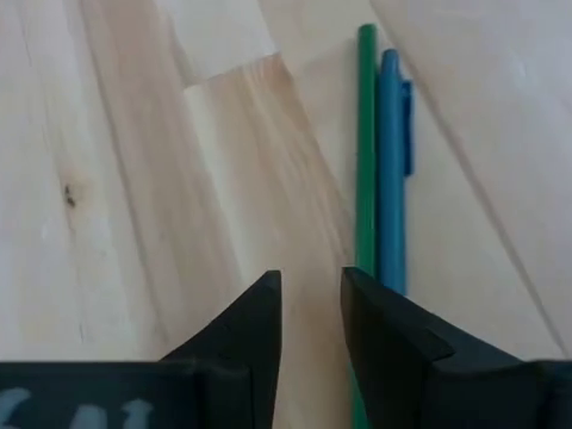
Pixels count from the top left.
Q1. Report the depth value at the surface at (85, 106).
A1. The camera is 16.6 cm from the surface at (85, 106).

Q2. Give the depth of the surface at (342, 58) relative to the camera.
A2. Maybe 15.8 cm.

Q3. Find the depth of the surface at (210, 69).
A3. Roughly 16.4 cm from the viewpoint.

